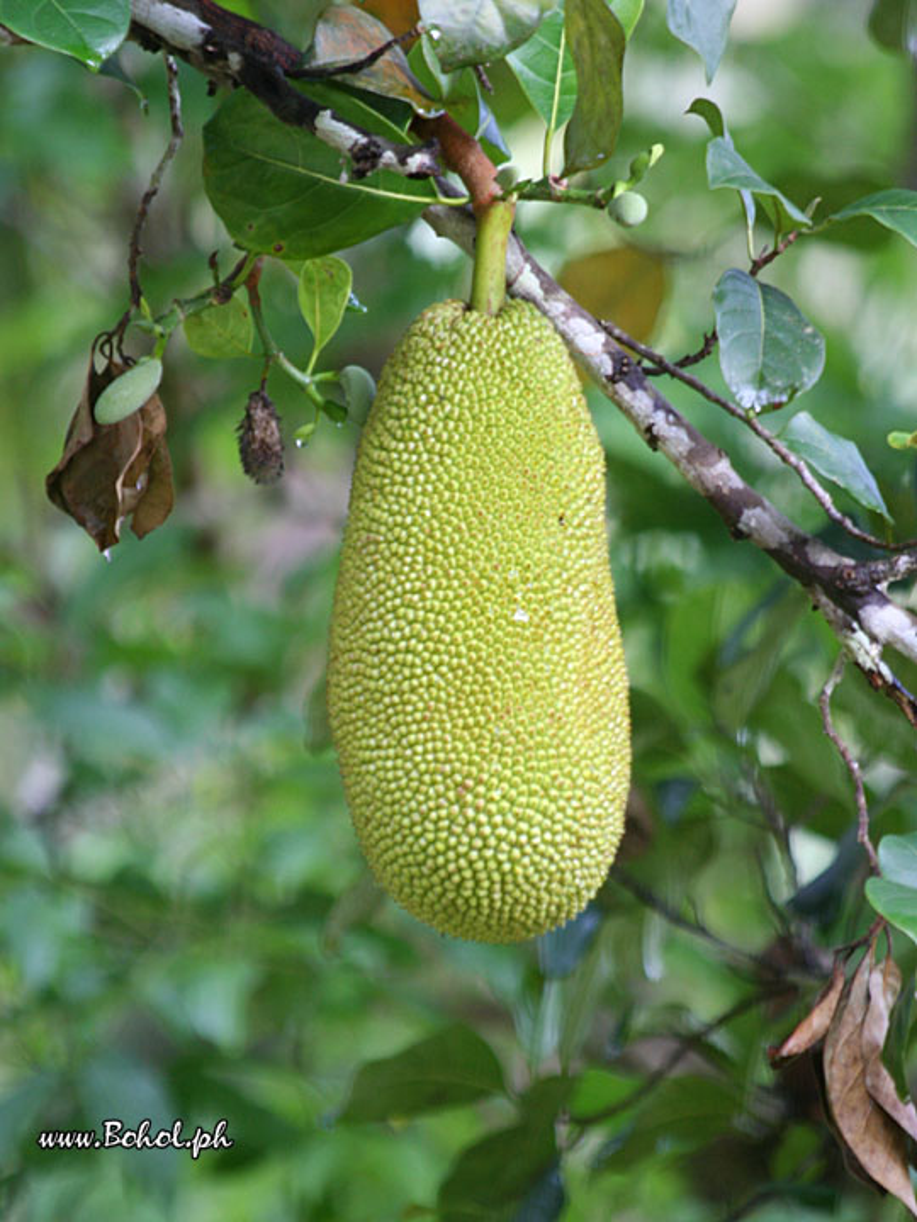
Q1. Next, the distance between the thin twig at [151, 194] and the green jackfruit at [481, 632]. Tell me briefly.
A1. Roughly 12.1 inches in a straight line.

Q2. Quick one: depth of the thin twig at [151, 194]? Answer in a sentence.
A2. The camera is 44.2 inches from the thin twig at [151, 194].

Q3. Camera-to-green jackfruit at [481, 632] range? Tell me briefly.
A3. 43.2 inches.

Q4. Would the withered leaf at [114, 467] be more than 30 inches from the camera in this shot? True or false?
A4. true

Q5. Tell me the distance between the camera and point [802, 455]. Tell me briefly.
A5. Close to 45.0 inches.

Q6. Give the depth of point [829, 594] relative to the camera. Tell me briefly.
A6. Close to 43.1 inches.

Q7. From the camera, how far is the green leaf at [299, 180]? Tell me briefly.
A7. Maybe 43.6 inches.

